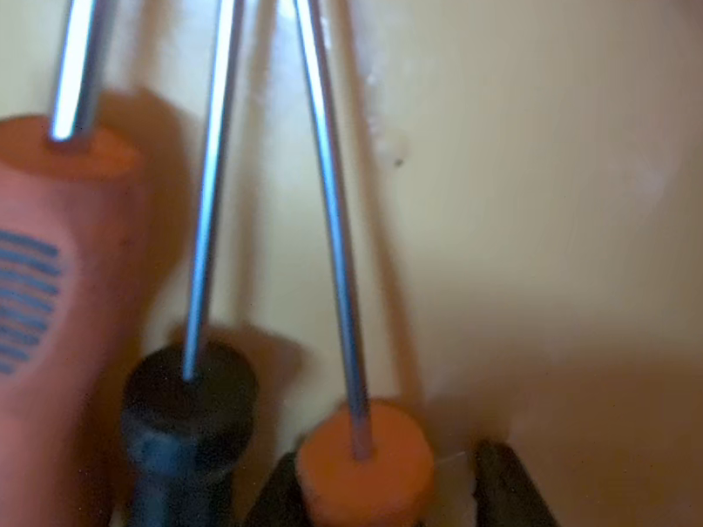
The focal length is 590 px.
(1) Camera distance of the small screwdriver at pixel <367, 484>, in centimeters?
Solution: Roughly 8.6 cm
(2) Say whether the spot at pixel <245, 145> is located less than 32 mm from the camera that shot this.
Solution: No
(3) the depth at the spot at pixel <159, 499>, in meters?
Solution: Roughly 0.087 m
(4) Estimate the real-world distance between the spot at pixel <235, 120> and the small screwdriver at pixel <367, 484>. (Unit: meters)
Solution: Roughly 0.049 m
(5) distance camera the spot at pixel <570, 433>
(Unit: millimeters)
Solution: Roughly 93 mm
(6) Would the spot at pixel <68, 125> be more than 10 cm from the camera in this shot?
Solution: No
